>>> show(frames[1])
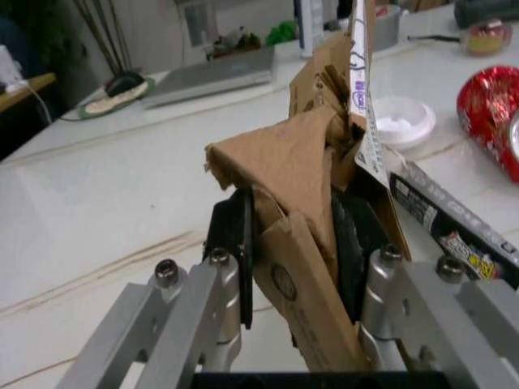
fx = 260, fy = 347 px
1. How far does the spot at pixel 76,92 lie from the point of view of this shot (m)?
Roughly 2.613 m from the viewpoint.
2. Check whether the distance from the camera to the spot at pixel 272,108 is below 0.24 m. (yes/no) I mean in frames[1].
No.
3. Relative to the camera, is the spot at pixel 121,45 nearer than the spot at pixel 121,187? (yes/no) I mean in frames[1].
No.
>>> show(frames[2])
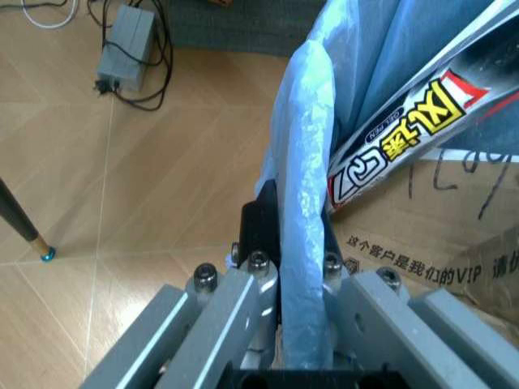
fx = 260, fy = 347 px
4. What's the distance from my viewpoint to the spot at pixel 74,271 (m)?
About 0.718 m from the camera.
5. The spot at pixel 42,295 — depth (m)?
Close to 0.687 m.
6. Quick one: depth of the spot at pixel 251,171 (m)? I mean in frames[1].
About 0.119 m.
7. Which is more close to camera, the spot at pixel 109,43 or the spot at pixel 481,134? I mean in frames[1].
Pretty sure it's the spot at pixel 481,134.
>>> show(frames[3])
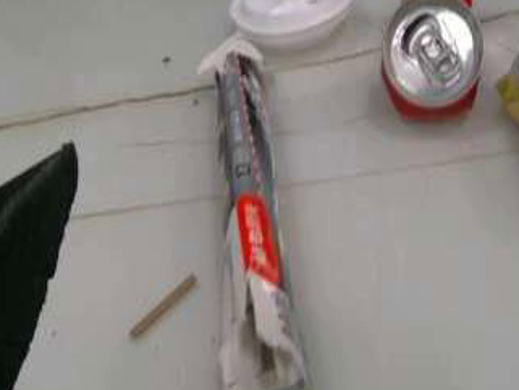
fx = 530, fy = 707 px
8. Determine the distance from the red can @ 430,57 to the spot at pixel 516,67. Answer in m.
0.045 m or so.
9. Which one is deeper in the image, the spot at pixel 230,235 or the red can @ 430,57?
The red can @ 430,57 is farther.
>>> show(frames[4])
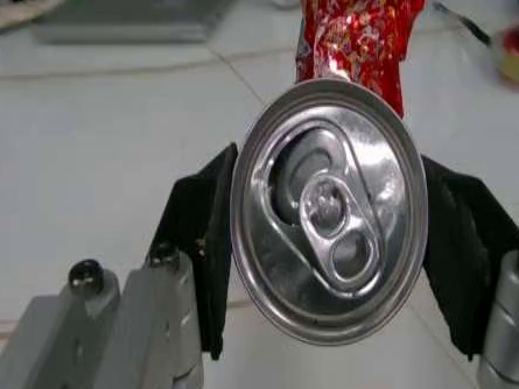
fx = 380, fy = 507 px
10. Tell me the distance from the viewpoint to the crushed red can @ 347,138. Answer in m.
Estimated at 0.114 m.
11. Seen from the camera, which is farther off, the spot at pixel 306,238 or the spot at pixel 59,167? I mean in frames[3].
The more distant is the spot at pixel 306,238.
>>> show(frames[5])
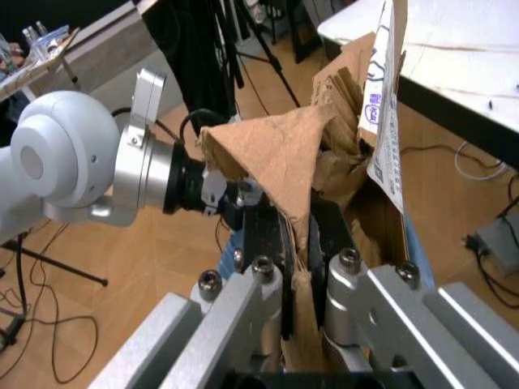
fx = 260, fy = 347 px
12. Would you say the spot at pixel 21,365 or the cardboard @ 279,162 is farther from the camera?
It would be the spot at pixel 21,365.
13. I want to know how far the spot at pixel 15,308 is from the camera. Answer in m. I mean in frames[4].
The depth is 0.297 m.
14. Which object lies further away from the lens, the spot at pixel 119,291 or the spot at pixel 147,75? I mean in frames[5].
My answer is the spot at pixel 119,291.
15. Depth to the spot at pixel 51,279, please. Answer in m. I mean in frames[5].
Depth: 1.719 m.
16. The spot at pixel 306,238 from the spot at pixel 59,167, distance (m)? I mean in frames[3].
I'd say 0.164 m.
